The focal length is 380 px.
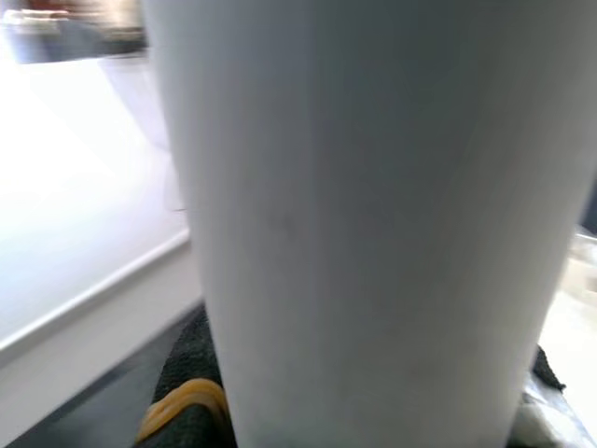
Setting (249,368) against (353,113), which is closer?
(353,113)

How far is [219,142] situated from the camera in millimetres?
49

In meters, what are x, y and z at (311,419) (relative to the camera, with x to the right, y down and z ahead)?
(0.002, 0.033, 0.063)

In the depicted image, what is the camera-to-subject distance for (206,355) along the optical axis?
0.227ft

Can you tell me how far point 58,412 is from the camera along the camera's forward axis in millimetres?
274

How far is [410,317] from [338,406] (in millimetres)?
21

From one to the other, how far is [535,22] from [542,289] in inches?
1.45

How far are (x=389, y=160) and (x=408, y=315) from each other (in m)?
0.022

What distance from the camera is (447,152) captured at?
43 millimetres

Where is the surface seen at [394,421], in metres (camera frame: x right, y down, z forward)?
(0.015, 0.032, 0.061)

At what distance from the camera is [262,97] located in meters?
0.044

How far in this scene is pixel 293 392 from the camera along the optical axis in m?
0.061

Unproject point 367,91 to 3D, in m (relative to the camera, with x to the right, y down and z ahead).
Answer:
(0.007, -0.014, 0.042)

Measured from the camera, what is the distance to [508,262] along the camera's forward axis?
51 millimetres

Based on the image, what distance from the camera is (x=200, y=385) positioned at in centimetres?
6.7

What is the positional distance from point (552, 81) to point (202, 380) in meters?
0.068

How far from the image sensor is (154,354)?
30.9 cm

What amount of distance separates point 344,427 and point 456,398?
1.9cm

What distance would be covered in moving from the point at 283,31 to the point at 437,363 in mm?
50
